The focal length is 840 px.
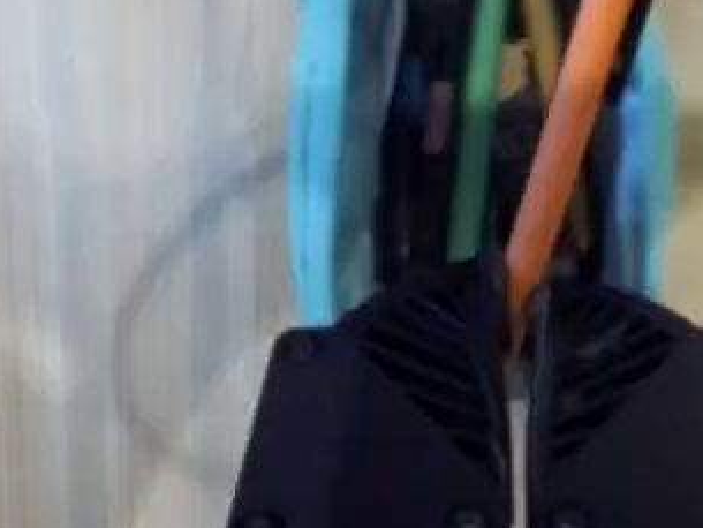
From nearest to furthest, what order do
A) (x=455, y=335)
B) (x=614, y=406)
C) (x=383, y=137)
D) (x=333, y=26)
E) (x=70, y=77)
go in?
(x=614, y=406) < (x=455, y=335) < (x=333, y=26) < (x=383, y=137) < (x=70, y=77)

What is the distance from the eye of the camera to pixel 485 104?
25.5 cm

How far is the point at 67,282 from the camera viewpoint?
33.0 centimetres

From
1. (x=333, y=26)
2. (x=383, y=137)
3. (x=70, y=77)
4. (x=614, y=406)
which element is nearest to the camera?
(x=614, y=406)

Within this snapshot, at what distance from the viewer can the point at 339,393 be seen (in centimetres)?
15.2

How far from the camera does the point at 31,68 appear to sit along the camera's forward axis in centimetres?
32.0

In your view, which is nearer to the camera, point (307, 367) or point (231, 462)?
point (307, 367)

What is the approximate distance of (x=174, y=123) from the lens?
31.5 cm

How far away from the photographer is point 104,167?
321 mm

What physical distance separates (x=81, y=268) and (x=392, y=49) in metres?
0.150

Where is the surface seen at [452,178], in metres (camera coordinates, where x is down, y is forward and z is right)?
(-0.027, 0.260, 0.032)

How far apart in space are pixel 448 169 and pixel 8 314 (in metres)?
0.176

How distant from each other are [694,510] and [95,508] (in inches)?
10.81

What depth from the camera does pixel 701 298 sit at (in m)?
0.295

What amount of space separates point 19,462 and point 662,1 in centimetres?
29.0

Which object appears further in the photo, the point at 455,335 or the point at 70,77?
the point at 70,77

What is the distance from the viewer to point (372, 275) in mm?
261

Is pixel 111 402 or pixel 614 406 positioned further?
pixel 111 402

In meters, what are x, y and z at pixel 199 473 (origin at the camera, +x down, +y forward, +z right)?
(0.079, 0.335, -0.055)

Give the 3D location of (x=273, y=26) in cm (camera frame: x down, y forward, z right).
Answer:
(-8.3, 30.4, -2.6)

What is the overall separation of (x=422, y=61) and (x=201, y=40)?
0.302 ft

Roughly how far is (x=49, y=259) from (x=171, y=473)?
90 mm

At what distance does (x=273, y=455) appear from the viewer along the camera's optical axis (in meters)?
0.138
